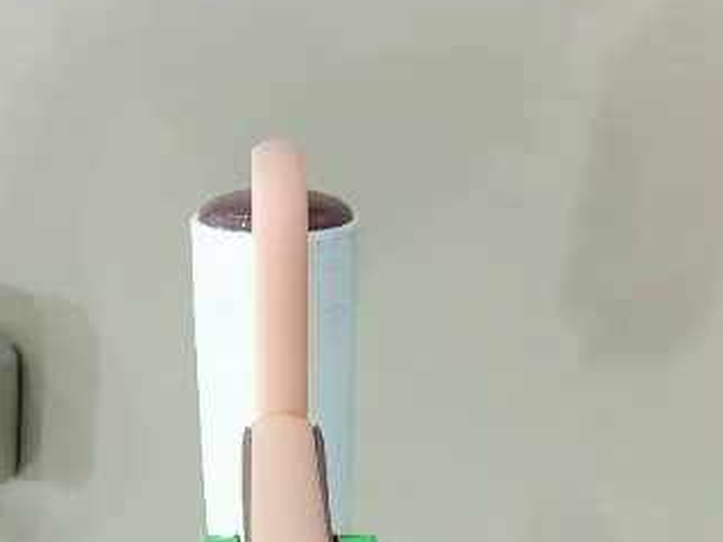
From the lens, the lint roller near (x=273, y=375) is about 6.7 inches away.
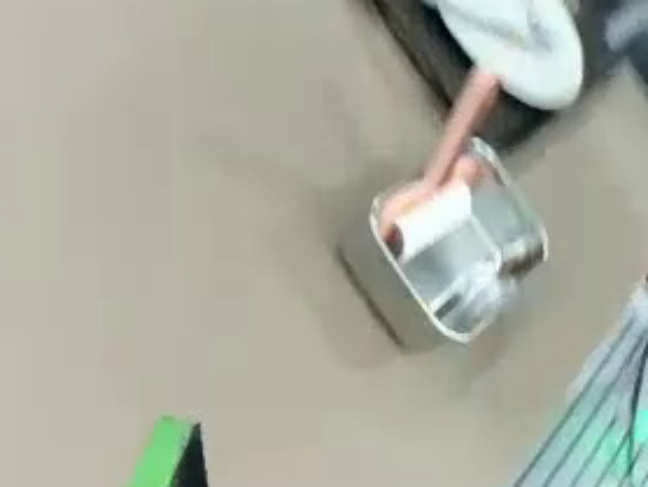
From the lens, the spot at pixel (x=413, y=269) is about 27.5 inches away.
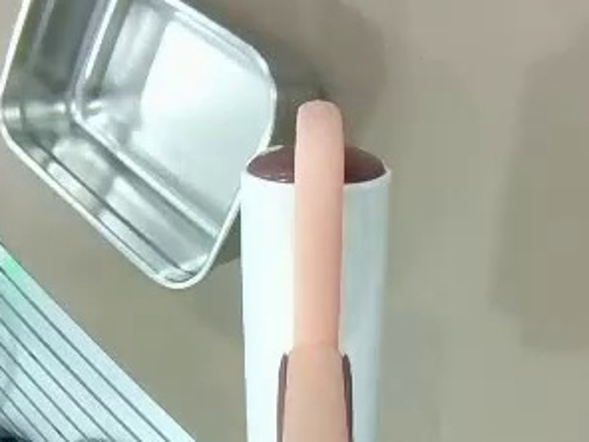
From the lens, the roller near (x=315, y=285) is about 6.8 inches away.
